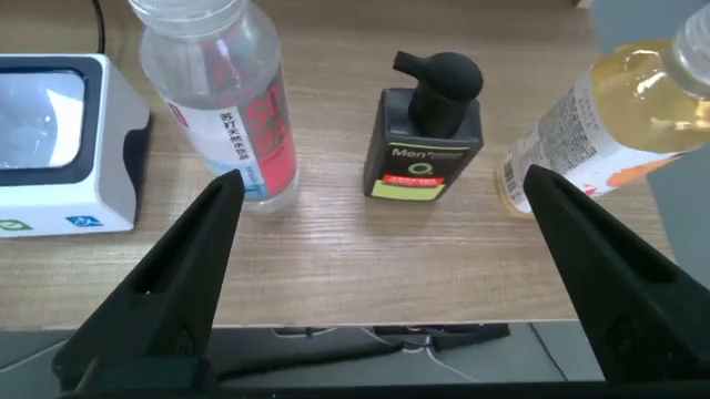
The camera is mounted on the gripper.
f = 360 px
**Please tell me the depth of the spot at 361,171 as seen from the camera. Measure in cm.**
Roughly 30.4cm from the viewpoint.

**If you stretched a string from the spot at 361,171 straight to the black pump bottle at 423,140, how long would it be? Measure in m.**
Around 0.101m, point to point.

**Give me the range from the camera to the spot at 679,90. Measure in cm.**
Approximately 17.2cm.

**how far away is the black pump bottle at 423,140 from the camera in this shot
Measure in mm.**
Maybe 210mm.

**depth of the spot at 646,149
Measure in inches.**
I'd estimate 7.5in.

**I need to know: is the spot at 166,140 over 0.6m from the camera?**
No.

